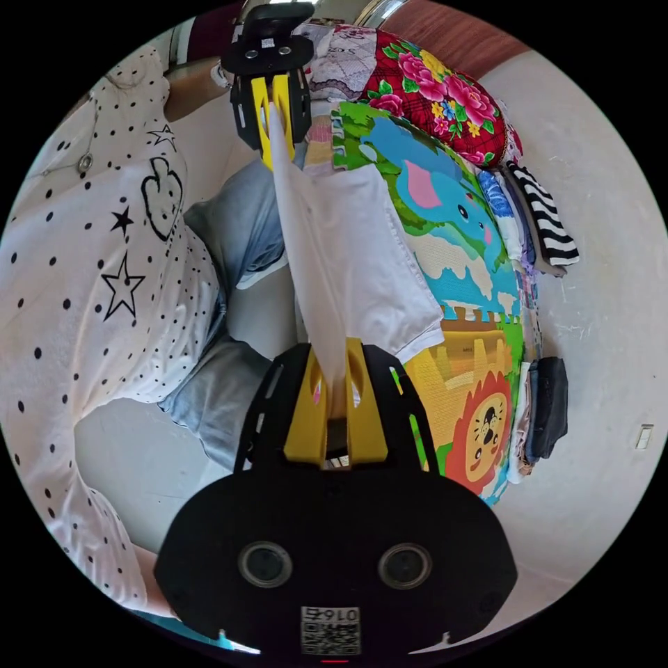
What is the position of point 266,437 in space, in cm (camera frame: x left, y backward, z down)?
(2.5, -6.2, 3.5)

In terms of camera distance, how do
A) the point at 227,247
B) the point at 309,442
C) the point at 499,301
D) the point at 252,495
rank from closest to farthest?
the point at 252,495
the point at 309,442
the point at 227,247
the point at 499,301

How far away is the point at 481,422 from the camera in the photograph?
1.590 ft

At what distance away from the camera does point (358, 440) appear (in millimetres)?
63

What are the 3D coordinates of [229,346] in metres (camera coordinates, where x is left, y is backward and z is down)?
(0.294, -0.485, 0.019)

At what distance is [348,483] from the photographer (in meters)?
0.046

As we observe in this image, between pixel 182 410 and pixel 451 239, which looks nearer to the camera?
pixel 182 410

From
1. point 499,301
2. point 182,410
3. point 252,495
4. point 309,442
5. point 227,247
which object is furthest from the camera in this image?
point 499,301

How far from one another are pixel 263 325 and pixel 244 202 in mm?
681

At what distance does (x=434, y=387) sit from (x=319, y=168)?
0.620 m

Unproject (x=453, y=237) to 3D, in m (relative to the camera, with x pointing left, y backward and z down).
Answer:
(-0.349, -0.483, -0.307)

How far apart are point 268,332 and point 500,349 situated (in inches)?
41.98

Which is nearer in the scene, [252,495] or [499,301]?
[252,495]

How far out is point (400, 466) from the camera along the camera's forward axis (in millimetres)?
54

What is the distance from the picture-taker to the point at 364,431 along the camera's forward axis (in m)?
0.066

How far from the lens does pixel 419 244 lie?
1.376 ft

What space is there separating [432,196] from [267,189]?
0.492m

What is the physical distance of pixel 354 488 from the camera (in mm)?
45

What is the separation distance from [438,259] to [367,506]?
0.530 m

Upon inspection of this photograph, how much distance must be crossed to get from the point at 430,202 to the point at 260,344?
3.220 ft

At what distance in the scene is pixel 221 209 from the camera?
0.396m

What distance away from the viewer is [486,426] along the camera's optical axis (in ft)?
1.633

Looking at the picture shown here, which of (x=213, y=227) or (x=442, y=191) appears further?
(x=442, y=191)
